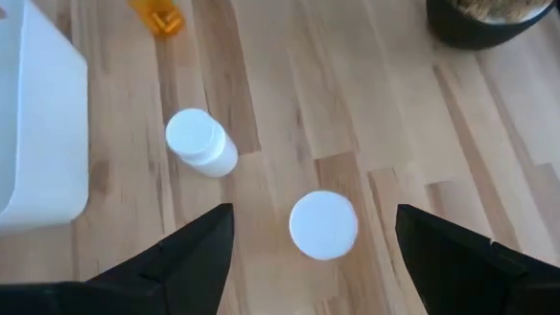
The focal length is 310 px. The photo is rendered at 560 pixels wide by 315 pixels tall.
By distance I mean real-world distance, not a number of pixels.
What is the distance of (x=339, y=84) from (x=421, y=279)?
0.780 ft

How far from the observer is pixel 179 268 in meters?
0.07

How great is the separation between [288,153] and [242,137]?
46 millimetres

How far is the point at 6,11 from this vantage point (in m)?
0.26

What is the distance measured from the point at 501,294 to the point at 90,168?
0.33m

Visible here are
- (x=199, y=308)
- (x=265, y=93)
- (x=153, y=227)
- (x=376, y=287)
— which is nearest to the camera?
(x=199, y=308)

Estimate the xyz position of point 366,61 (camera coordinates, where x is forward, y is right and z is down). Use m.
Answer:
(0.304, 0.086, -0.095)

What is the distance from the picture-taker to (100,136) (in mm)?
304

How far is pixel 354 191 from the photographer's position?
0.27m

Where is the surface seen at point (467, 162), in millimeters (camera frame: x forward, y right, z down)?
(270, 167, 4)

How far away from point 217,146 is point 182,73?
0.13 metres

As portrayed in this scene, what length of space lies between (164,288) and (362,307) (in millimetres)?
228

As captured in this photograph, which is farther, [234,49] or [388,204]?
[234,49]

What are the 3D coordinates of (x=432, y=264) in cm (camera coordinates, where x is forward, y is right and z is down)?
(8.1, 4.1, 2.9)

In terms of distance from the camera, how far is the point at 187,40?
328mm

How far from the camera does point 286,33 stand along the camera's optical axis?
321 mm

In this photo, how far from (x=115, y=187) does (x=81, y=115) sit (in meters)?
0.08

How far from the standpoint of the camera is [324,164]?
0.916ft

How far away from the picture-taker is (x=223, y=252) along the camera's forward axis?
0.306 feet

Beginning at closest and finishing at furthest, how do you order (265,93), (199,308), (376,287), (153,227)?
1. (199,308)
2. (376,287)
3. (153,227)
4. (265,93)

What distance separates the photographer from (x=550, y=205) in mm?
255

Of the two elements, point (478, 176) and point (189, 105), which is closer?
point (478, 176)

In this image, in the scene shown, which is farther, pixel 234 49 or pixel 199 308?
pixel 234 49
